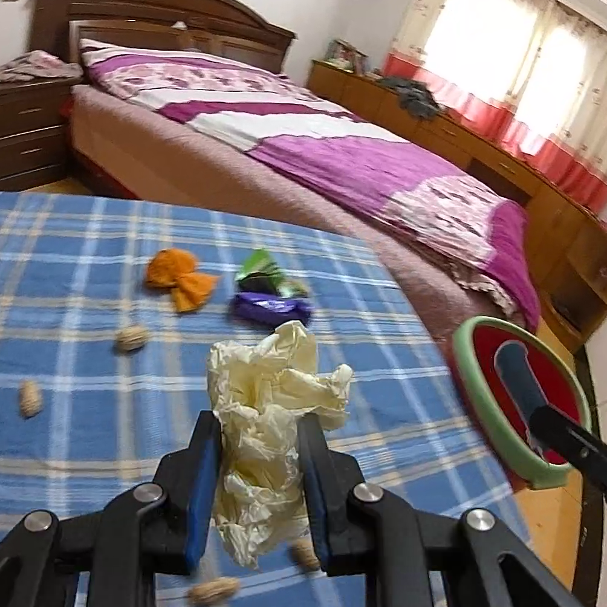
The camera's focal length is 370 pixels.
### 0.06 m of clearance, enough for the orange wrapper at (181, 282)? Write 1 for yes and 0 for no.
1

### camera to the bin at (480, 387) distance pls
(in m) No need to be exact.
From where the picture was taken, the bin at (480, 387) is about 0.33 m away.

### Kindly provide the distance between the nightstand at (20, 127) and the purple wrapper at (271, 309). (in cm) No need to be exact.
The actual distance between the nightstand at (20, 127) and the purple wrapper at (271, 309) is close to 157 cm.

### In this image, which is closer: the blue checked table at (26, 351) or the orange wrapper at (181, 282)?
Between the orange wrapper at (181, 282) and the blue checked table at (26, 351), the nearer to the camera turns out to be the blue checked table.

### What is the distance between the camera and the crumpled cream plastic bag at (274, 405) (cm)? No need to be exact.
Measured from the camera, the crumpled cream plastic bag at (274, 405) is 12 cm away.

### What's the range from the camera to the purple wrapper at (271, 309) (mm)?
In camera coordinates, the purple wrapper at (271, 309) has a depth of 338 mm.

